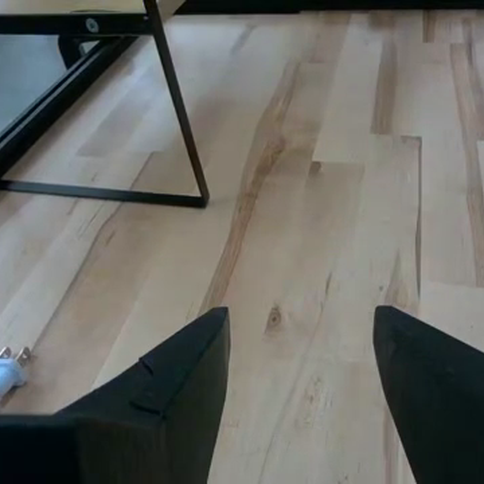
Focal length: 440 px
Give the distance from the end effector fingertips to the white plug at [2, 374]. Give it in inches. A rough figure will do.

8 in

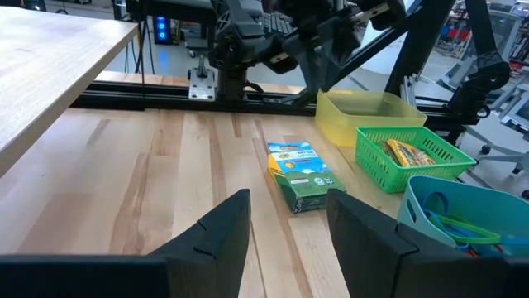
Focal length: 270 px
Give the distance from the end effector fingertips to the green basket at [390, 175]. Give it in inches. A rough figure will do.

12 in

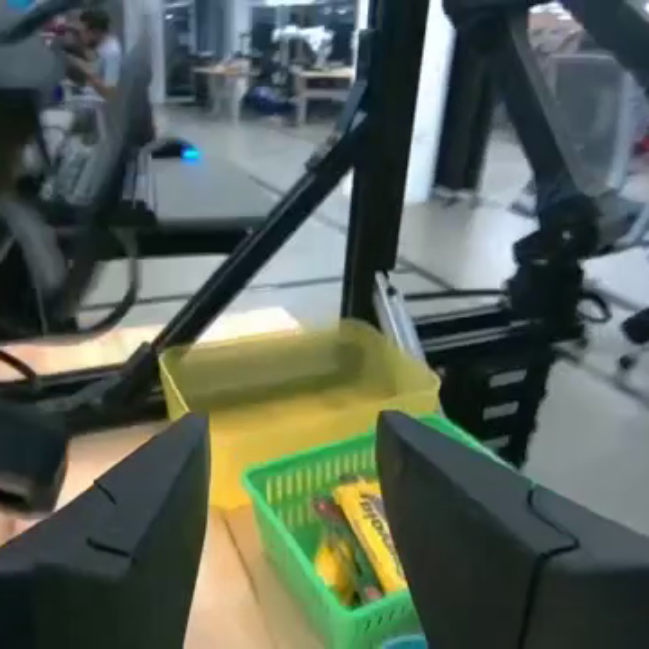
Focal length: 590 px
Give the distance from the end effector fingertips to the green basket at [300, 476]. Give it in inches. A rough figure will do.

10 in

